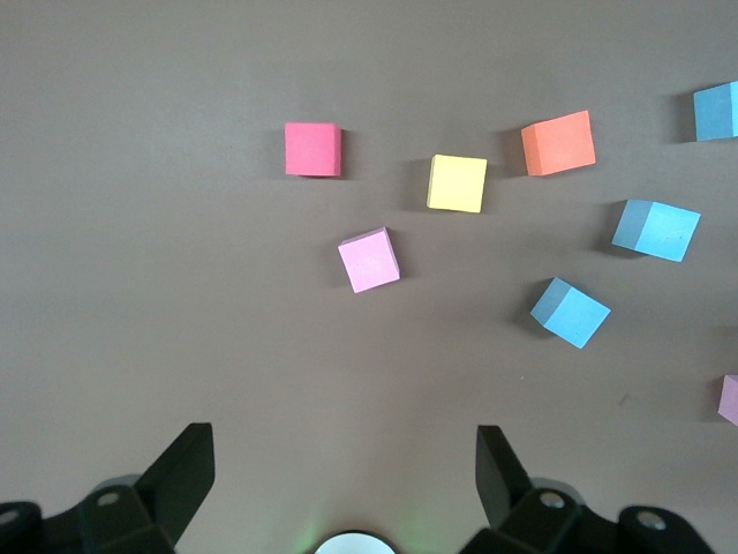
When you look at this picture and think about how far things are from the camera, which would you say is nearer, the spot at pixel column 670, row 52 or the spot at pixel column 172, row 394? Use a full sentence. Between the spot at pixel column 670, row 52 and the spot at pixel column 172, row 394, the one that comes first in depth is the spot at pixel column 670, row 52.
whats closer to the camera the spot at pixel column 105, row 80 or the spot at pixel column 363, row 457
Use a full sentence. Between the spot at pixel column 105, row 80 and the spot at pixel column 363, row 457, the one more in the foreground is the spot at pixel column 105, row 80.
Can you tell how far the spot at pixel column 155, row 344 is from the camera (inches)? Use a full sentence. The camera is separated from the spot at pixel column 155, row 344 by 25.9 in.
What distance is the spot at pixel column 657, row 233 from the camera at (inches)? Use a full sentence. The image puts the spot at pixel column 657, row 233 at a depth of 21.0 in.
Is the spot at pixel column 516, row 229 nearer than 10 in to the camera or not? True or false? false
